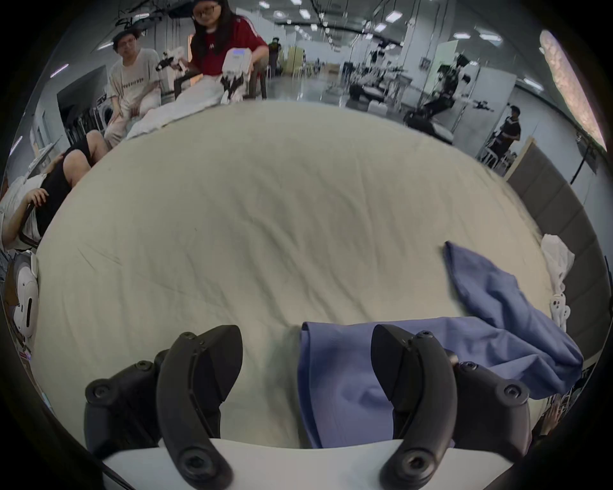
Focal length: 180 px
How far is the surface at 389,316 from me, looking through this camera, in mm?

~155 millimetres

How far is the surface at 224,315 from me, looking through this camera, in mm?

~141 millimetres

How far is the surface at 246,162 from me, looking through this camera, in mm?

~270 millimetres

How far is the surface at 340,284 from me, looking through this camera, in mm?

~170 millimetres

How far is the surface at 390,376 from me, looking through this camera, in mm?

~72 millimetres

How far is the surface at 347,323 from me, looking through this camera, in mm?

~149 millimetres

